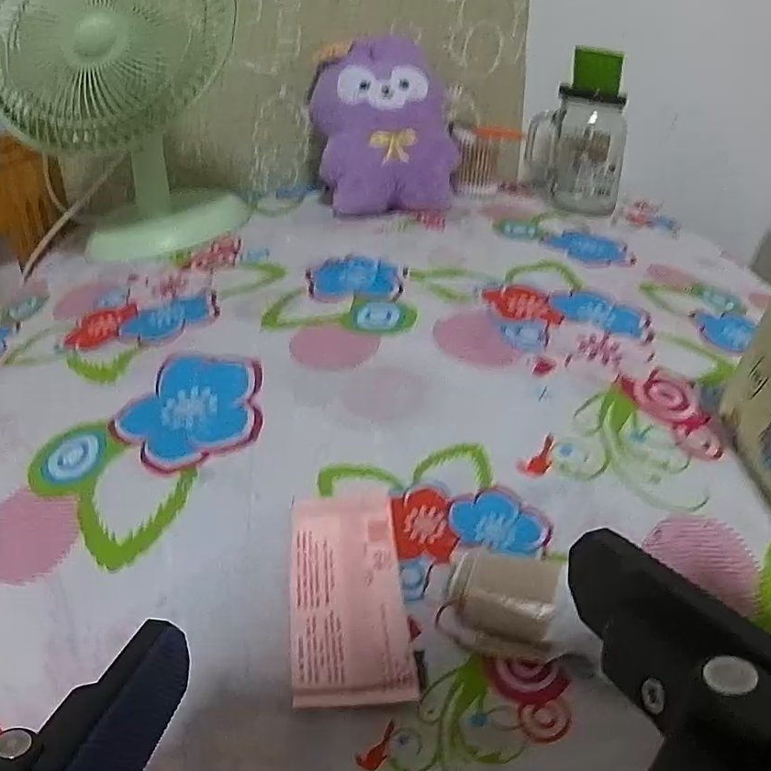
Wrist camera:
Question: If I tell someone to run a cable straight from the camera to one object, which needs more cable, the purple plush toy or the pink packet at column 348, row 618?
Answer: The purple plush toy.

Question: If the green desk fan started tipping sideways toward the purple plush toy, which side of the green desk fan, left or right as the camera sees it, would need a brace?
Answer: Right.

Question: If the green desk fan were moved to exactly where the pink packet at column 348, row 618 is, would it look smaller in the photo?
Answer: No.

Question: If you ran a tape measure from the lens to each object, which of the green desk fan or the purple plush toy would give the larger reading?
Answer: The purple plush toy.

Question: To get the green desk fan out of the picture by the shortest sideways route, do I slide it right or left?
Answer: Left.

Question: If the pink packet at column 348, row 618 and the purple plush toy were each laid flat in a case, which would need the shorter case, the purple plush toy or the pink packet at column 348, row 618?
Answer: The pink packet.

